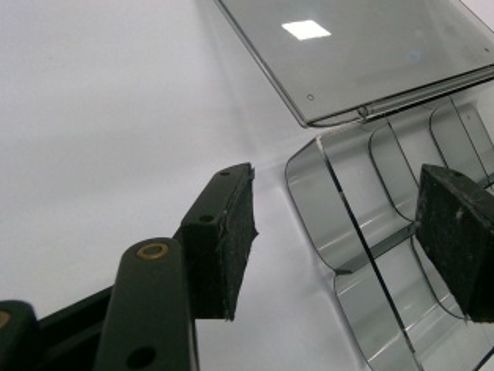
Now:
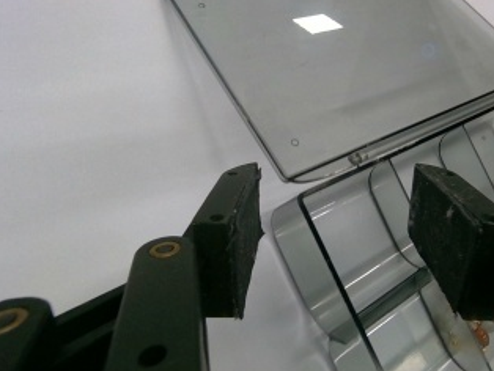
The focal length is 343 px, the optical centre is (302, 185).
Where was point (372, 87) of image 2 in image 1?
[371, 64]
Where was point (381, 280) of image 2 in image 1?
[379, 231]
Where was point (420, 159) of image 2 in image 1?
[413, 130]
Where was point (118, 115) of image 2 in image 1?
[152, 70]
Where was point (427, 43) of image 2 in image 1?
[420, 30]
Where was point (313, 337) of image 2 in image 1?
[320, 276]
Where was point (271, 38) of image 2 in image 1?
[284, 14]
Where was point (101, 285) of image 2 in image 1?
[137, 215]
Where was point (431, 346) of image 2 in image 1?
[422, 291]
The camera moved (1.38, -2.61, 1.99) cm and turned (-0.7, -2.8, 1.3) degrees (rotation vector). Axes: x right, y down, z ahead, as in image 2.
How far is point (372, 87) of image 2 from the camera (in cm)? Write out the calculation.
In image 1: (371, 64)
Lens distortion: small
Without the rotation = (371, 64) rotated by (0.7, 2.8, -1.3) degrees = (386, 56)
Shift in y = 56 - 87 = -31 px
Pixels from centre = 56 - 185 = -129 px
Depth = (focal length · move down - pixels from centre · move ahead) / shift = (343 · (-2.61) - (-129) · 1.99) / (-31) = (-895.23 - (-256.71)) / (-31) = -638.52 / (-31) = 20.6 cm
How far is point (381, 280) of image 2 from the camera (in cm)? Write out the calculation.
In image 1: (379, 231)
Lens distortion: small
Without the rotation = (379, 231) rotated by (0.7, 2.8, -1.3) degrees = (398, 225)
Shift in y = 225 - 280 = -55 px
Pixels from centre = 225 - 185 = 40 px
Depth = (focal length · move down - pixels from centre · move ahead) / shift = (343 · (-2.61) - 40 · 1.99) / (-55) = (-895.23 - 79.6) / (-55) = -974.83 / (-55) = 17.7 cm
